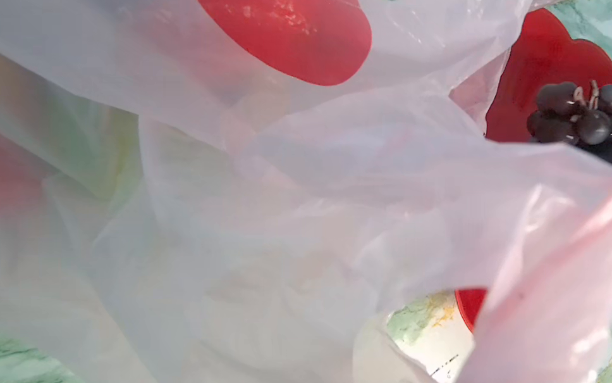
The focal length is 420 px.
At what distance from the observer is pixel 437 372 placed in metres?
0.31

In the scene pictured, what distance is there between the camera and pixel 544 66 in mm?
320

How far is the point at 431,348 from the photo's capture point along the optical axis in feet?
1.02

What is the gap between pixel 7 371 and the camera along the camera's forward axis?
25.4cm

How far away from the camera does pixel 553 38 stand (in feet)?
1.00

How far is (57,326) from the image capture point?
25.4cm

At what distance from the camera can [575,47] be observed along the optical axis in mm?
305
